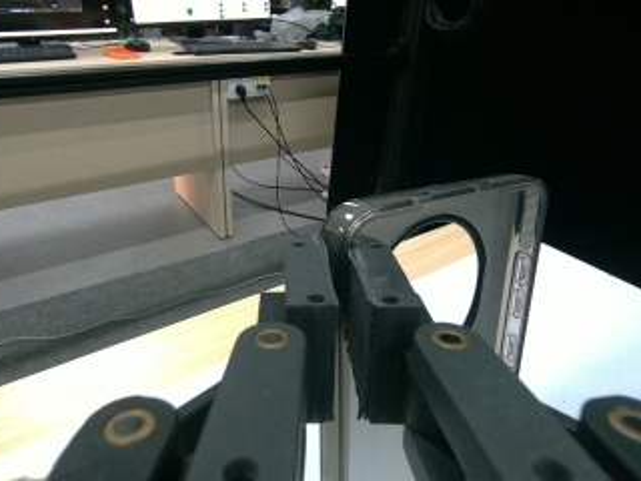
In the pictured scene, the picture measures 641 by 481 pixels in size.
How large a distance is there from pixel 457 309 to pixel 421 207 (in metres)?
0.408

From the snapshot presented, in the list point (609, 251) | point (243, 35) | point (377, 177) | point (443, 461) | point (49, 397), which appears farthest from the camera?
point (243, 35)

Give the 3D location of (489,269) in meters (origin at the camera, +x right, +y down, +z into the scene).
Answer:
(0.063, 0.011, 0.167)

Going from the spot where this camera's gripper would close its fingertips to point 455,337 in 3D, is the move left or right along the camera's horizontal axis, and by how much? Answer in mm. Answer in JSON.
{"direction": "right", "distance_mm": 18}

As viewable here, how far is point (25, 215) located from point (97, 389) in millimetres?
2065

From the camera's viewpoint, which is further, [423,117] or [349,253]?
[423,117]

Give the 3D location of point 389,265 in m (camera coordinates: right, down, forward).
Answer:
(0.014, 0.005, 0.092)

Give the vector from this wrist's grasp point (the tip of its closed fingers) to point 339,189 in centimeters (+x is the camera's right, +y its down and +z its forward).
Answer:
(6.8, -20.7, 159.3)

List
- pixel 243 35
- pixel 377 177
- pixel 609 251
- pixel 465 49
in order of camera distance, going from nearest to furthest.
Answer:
pixel 609 251 < pixel 465 49 < pixel 377 177 < pixel 243 35

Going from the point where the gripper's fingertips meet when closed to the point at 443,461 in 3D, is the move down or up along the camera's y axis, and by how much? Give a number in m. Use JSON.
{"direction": "down", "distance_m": 0.025}

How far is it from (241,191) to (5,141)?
1.175 metres

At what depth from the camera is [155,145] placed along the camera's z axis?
156.2 centimetres

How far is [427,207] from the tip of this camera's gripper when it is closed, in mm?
35

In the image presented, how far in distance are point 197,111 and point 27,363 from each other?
1005 millimetres

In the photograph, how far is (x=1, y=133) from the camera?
4.161 ft

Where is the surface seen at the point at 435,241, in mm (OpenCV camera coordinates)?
(174, 2, 673)

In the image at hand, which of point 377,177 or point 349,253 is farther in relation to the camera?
point 377,177

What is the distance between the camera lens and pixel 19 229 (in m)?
1.914

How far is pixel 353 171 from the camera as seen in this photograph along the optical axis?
165.0 cm

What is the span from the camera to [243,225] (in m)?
2.024

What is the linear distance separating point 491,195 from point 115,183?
5.324ft

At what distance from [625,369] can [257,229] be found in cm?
167.3

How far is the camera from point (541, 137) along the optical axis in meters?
1.142

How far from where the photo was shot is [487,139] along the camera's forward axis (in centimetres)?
127.3

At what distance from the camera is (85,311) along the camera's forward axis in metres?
1.464

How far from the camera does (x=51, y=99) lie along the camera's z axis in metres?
1.302

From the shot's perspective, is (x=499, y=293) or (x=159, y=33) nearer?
(x=499, y=293)
